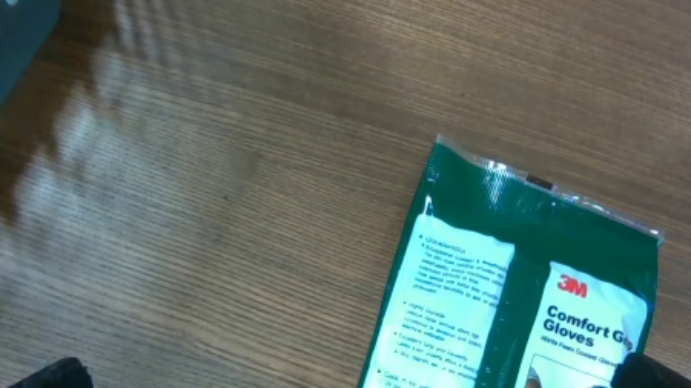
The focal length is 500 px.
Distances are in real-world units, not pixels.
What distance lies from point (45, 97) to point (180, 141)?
7.1cm

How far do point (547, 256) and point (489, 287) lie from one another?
3.5cm

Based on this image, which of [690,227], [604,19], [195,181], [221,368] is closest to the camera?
[221,368]

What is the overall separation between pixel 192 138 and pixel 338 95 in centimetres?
8.0

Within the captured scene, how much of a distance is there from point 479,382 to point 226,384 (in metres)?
0.12

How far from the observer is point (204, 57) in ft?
0.89

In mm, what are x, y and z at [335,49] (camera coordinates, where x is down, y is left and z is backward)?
(-80, 6, -280)

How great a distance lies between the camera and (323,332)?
0.24 meters

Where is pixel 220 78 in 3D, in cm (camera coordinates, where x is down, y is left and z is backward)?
(-6.1, 6.6, -26.8)

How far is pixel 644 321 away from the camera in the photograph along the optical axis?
9.71 inches

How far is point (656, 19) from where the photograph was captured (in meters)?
0.31

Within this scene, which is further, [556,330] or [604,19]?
[604,19]

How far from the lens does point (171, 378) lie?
22.8 centimetres

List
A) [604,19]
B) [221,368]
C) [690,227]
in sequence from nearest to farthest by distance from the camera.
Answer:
[221,368] → [690,227] → [604,19]

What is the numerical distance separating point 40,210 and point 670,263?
329mm

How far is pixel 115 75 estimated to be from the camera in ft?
0.86

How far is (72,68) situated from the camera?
0.26 meters

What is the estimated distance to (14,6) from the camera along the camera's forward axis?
0.712ft

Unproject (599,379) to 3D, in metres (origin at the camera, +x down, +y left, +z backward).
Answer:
(0.090, -0.123, -0.234)

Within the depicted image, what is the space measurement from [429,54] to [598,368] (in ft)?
0.62

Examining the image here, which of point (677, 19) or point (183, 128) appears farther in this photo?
point (677, 19)

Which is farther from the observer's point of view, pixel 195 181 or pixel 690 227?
pixel 690 227

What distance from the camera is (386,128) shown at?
0.27 meters
